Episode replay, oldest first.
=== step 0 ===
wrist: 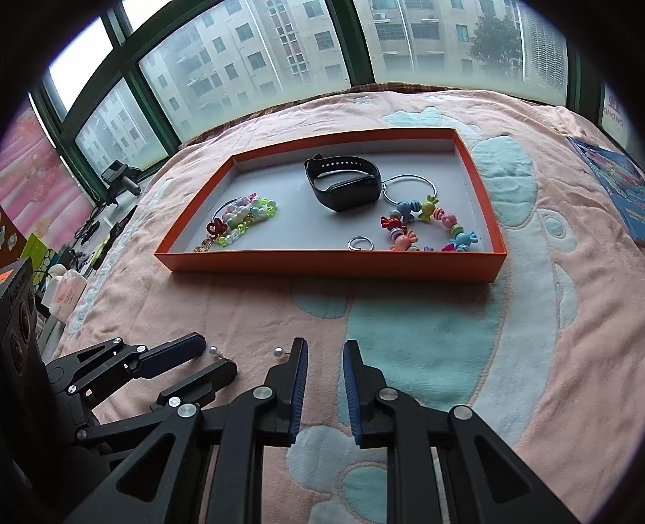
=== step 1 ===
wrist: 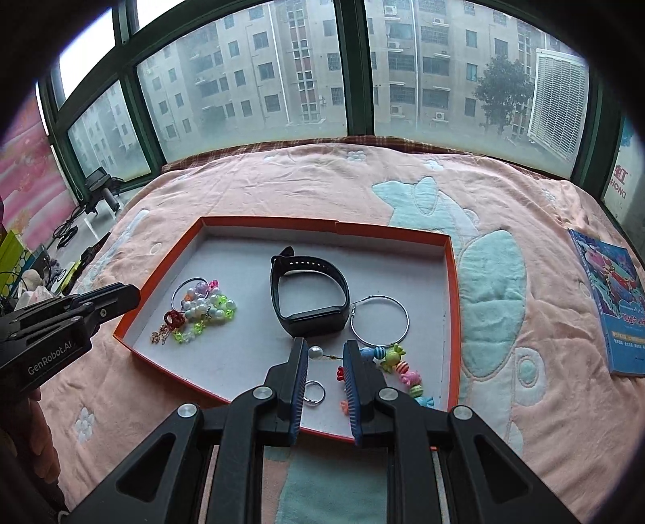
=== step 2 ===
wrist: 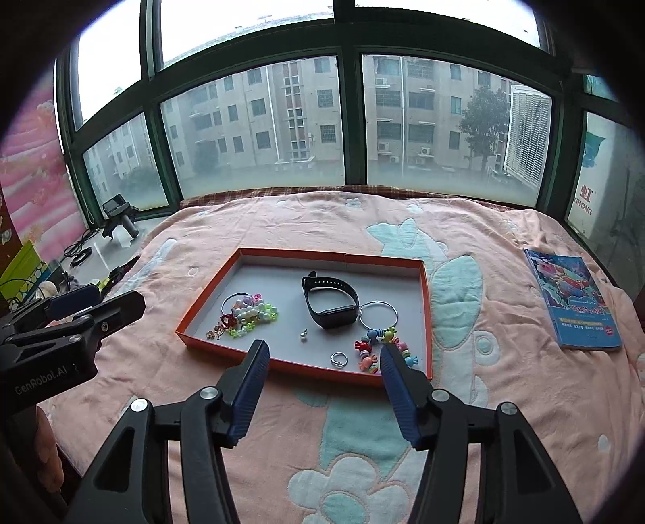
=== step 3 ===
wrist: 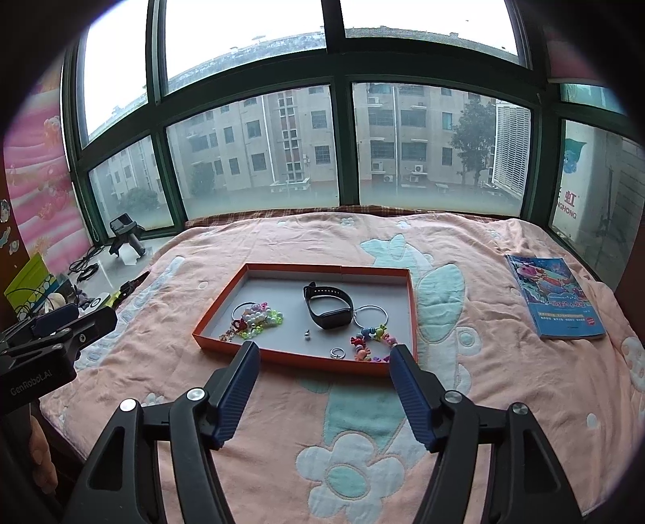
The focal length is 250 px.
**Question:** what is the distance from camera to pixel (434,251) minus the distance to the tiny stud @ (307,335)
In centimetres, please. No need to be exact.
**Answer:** 16

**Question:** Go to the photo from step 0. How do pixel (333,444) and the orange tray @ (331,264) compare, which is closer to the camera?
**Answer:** pixel (333,444)

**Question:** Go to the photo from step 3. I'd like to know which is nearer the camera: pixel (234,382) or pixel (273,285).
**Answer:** pixel (234,382)

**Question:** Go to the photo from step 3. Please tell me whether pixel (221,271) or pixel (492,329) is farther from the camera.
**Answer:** pixel (221,271)

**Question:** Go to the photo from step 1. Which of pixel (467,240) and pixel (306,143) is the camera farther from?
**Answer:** pixel (306,143)

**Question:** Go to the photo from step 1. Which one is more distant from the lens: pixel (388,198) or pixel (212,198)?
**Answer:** pixel (212,198)

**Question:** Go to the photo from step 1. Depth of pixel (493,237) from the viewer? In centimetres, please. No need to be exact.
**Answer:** 25

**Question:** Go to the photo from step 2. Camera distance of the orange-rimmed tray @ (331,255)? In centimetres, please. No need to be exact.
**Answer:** 37

